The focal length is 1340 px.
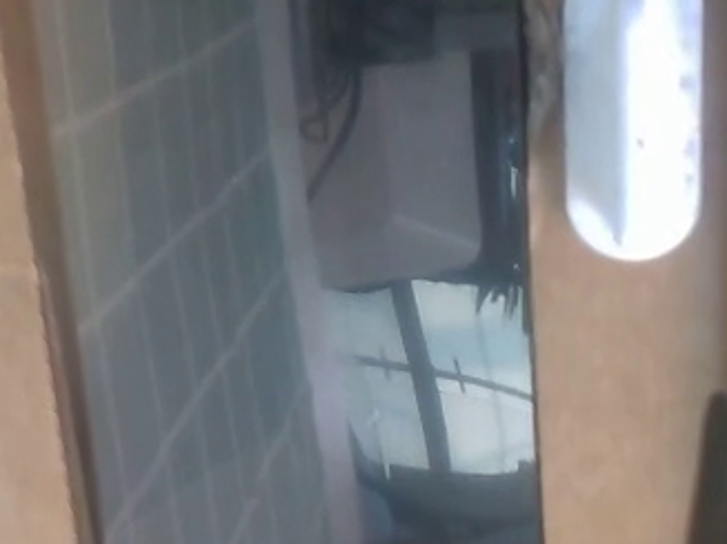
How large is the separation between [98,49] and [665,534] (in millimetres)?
106

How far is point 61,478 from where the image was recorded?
8.40 inches

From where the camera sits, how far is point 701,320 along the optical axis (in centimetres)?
17.7

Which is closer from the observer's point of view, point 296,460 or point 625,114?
point 625,114

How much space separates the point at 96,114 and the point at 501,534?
0.087m

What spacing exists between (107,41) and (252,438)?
66 mm

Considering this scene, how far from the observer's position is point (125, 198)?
0.203 meters

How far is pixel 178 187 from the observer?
0.666 ft

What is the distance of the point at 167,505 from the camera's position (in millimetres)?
216

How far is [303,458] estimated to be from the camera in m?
0.212

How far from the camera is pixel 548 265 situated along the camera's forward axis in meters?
0.180

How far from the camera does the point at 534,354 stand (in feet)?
0.612

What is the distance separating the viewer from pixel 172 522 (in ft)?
0.711

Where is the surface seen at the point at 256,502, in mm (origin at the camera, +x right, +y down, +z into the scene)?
(-17, 37, 214)

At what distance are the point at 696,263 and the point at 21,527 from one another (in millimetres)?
116

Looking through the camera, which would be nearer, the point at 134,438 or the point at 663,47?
the point at 663,47

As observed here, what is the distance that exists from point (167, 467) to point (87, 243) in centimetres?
3.9

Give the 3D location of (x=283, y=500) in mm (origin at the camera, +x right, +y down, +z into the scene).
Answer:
(-13, 36, 214)

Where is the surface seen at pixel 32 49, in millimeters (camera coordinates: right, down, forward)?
(-49, -33, 194)
